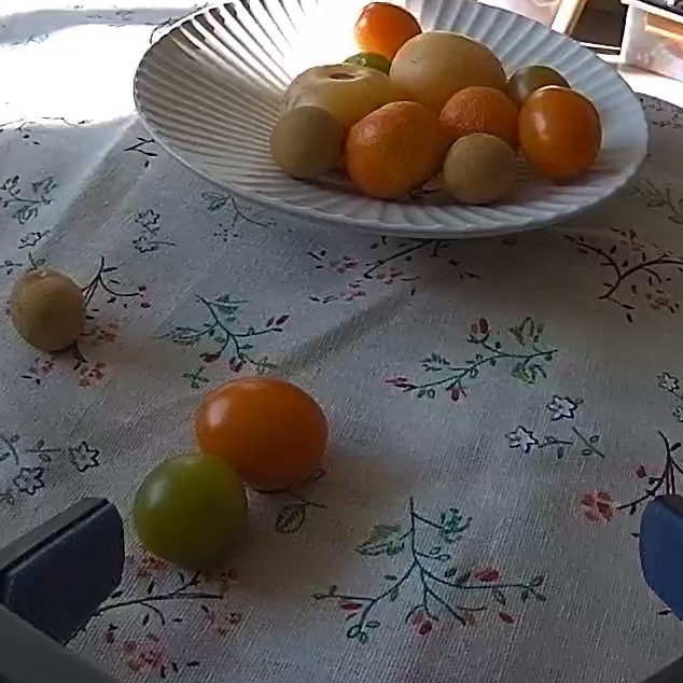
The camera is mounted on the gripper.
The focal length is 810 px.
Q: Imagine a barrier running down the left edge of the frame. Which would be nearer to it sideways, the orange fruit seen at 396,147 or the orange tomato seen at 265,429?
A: the orange tomato
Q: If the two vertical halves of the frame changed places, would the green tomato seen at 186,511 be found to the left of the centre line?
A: no
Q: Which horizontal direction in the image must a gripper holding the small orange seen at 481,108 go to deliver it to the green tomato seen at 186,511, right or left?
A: left
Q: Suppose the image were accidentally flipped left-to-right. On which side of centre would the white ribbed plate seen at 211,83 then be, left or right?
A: right
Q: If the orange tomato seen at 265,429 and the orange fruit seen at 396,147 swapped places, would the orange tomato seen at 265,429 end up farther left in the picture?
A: no
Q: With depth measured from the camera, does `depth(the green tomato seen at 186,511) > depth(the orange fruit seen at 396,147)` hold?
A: no
